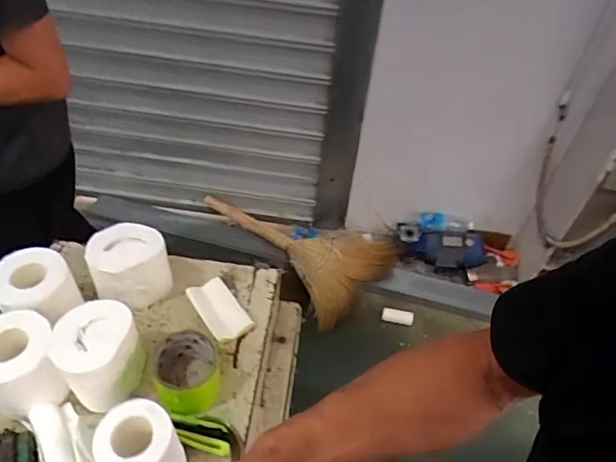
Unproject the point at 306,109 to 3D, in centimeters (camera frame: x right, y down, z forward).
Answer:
(-0.4, -37.4, 152.8)

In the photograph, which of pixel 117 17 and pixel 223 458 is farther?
pixel 117 17

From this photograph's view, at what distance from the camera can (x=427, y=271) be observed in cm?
186.3

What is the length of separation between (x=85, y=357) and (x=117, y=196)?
1.392 metres

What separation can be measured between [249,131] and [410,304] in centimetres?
82.0

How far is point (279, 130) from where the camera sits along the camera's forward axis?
1621 mm

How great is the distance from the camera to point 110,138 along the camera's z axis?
1.681 m

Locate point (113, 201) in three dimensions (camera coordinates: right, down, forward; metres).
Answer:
(-0.716, -0.107, 1.831)

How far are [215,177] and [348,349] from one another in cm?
76.5

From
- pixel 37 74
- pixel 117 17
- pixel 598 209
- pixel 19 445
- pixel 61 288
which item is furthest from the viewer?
pixel 598 209

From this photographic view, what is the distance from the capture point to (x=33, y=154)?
37.20 inches

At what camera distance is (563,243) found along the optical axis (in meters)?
1.696

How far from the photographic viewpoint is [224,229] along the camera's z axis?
6.016 ft

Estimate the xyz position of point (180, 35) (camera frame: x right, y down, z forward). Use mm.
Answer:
(-338, -516, 1315)

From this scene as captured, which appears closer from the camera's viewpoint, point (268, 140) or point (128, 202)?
point (268, 140)

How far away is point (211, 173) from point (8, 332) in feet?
4.006

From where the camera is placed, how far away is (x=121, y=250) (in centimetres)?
69.1

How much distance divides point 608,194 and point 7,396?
1646 millimetres

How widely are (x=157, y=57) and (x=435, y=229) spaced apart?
1137mm

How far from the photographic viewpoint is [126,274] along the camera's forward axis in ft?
2.244

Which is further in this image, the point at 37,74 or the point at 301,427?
the point at 37,74

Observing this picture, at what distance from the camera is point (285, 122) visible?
1576mm

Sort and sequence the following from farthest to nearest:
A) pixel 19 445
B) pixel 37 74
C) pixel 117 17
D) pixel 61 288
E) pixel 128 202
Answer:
pixel 128 202 → pixel 117 17 → pixel 37 74 → pixel 61 288 → pixel 19 445
